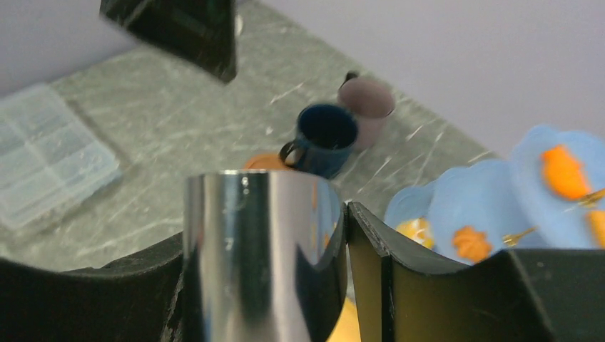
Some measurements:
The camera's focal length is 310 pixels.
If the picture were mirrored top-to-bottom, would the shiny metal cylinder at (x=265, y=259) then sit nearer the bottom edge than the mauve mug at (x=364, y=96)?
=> no
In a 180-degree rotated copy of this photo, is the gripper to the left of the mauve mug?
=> no
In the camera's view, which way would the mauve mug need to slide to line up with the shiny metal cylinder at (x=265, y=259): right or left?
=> left
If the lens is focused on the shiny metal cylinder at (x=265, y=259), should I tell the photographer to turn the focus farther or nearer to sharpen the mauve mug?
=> farther
